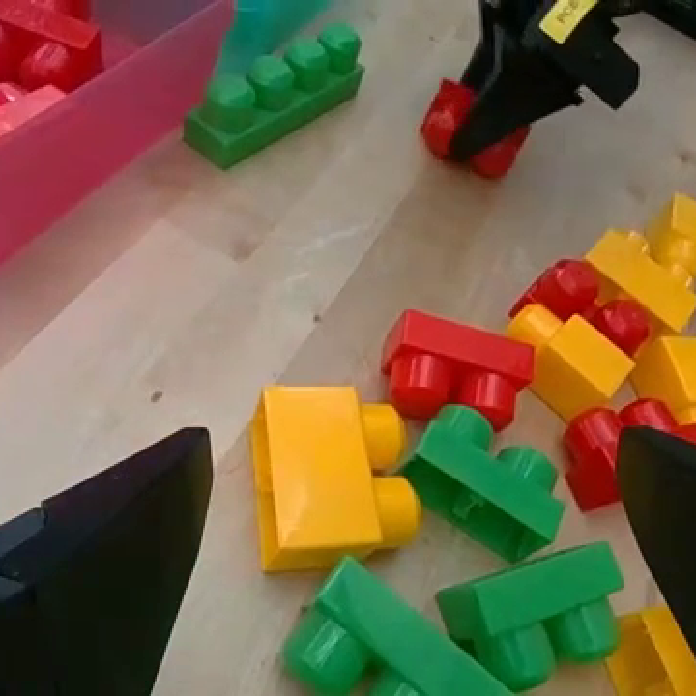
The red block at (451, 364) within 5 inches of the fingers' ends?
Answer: No
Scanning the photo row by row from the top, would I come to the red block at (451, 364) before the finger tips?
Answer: Yes
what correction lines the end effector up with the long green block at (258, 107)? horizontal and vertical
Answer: 2.5 inches left; 2.6 inches up
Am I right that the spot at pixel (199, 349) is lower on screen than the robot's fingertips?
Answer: No
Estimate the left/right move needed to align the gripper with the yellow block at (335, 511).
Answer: 0.6 inches left
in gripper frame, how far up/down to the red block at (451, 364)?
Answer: 1.7 inches down
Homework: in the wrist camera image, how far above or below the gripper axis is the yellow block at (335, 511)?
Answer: 3.0 inches down
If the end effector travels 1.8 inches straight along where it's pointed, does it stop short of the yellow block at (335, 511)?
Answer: Yes
